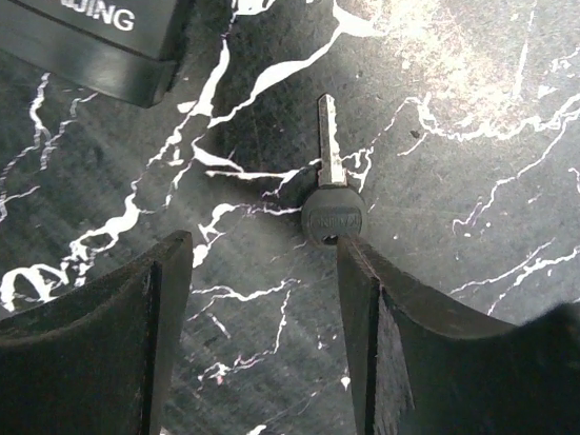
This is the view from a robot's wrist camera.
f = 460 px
**Question:** Would the black padlock sit on the left once the photo is rotated through 180 degrees?
**Answer:** No

**Question:** If I want to set a napkin beside the small key at [333, 213] on the side away from the black padlock, which side of the small key at [333, 213] is that in the image, right or left?
**Answer:** Right

